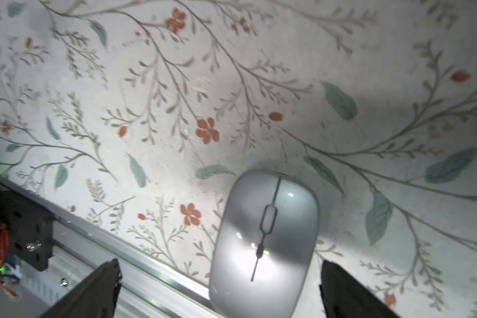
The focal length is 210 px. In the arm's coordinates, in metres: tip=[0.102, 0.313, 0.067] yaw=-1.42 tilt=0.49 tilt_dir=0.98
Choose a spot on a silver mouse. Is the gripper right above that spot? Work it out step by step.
Silver mouse: pixel (267, 235)
Where the gripper would land: (245, 235)
Error right in the image ~ 0.014 m
Error up in the image ~ 0.003 m
Image right, in the arm's axes = (cos(yaw), sin(yaw)) = (cos(-1.42), sin(-1.42)) = (0.150, -0.989)
Image up, in the arm's axes = (-sin(yaw), cos(yaw)) = (0.989, 0.150)
Move = error right * image right + error up * image up = 0.014 * (0.150, -0.989) + 0.003 * (0.989, 0.150) = (0.005, -0.013) m
New position = tip + move = (0.102, 0.313) + (0.005, -0.013) = (0.107, 0.300) m
Distance to move = sqrt(0.005**2 + (-0.013)**2) = 0.014 m
Lined up (within 0.02 m)? 0.014 < 0.02, so yes
